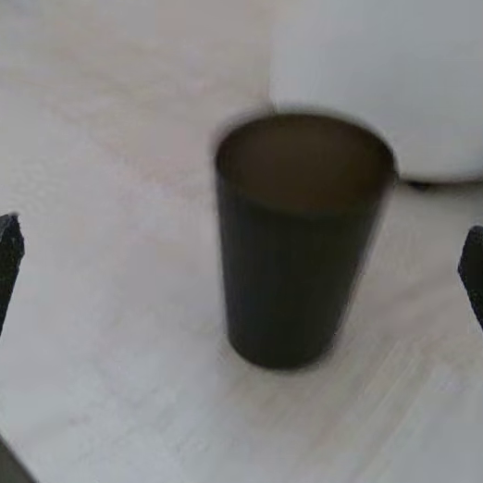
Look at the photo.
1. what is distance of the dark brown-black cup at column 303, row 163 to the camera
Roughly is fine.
Approx. 29 cm
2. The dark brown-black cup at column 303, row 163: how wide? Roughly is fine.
Approx. 7 cm
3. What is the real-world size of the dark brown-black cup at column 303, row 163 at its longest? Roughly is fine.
Approx. 14 cm
